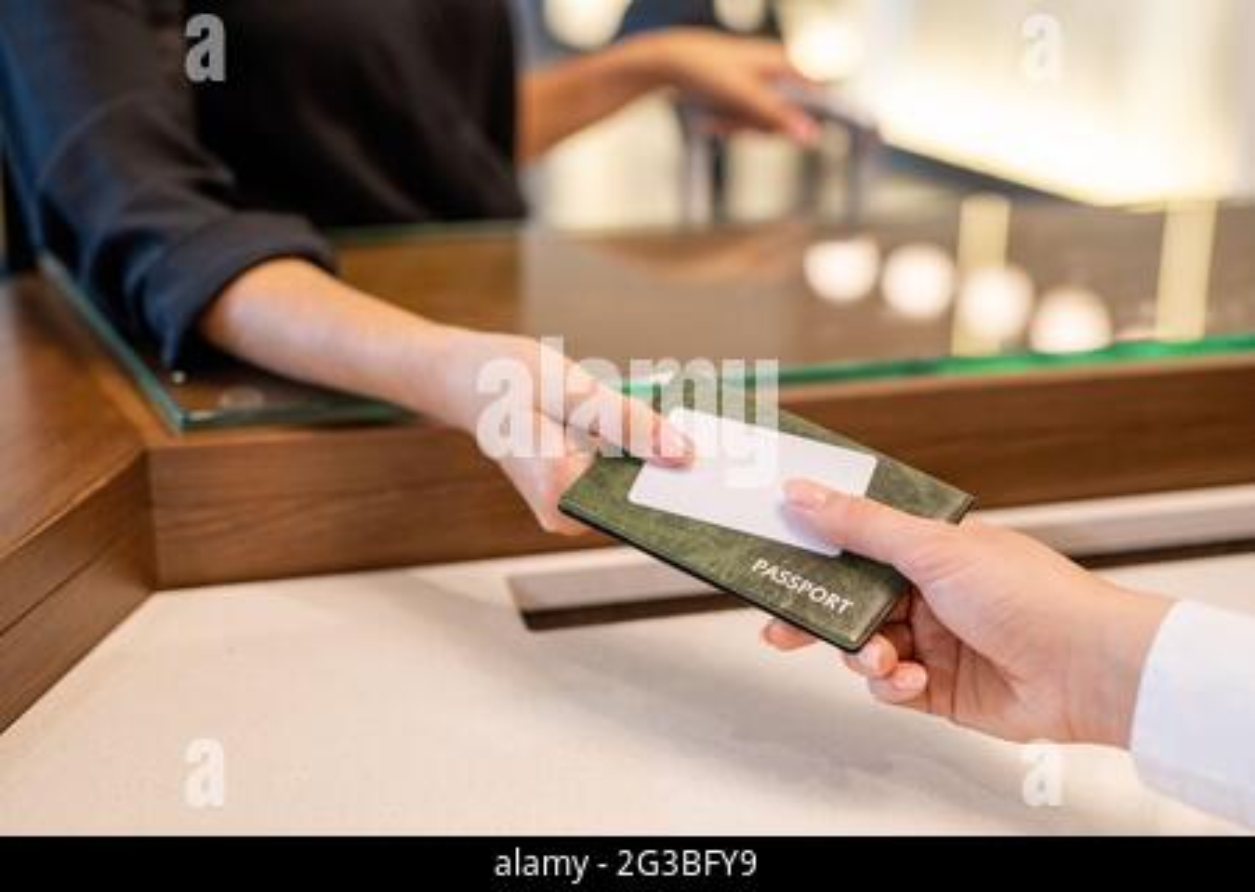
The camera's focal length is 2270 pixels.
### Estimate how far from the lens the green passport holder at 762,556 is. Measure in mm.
858 mm.

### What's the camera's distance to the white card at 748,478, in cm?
88.2 cm.

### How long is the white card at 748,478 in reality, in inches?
3.5 in.

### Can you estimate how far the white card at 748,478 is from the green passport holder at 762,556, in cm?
3.8 cm.

